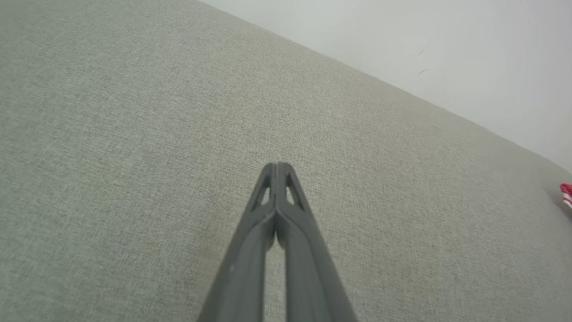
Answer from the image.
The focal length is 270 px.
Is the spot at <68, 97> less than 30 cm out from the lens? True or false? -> True
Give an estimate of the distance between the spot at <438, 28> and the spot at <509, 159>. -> About 29.7 cm apart.
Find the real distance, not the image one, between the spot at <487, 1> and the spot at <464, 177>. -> Roughly 41.2 cm in a straight line.
